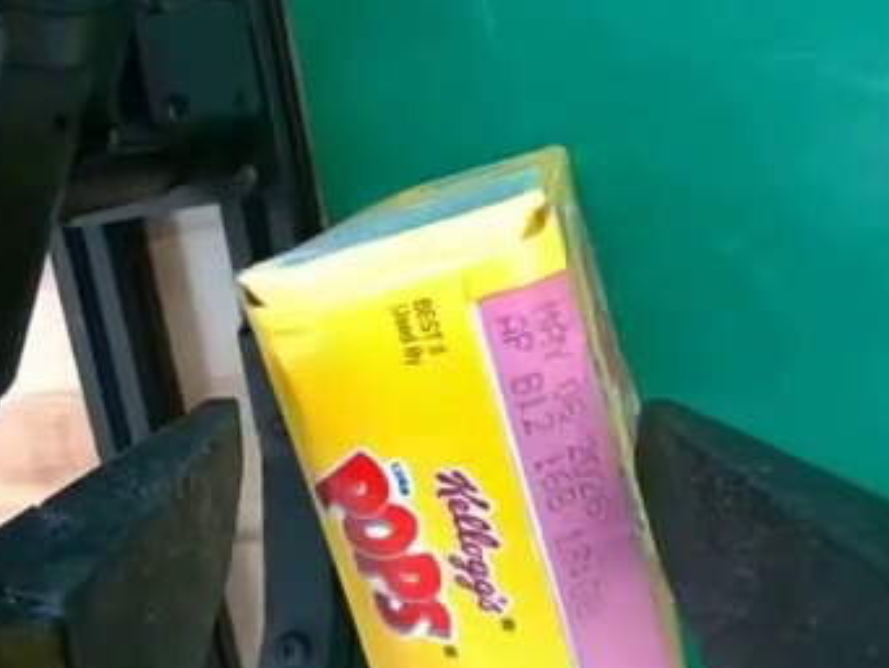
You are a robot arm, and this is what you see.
end effector tip to the yellow cereal box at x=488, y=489 distance (inches) = 0.5
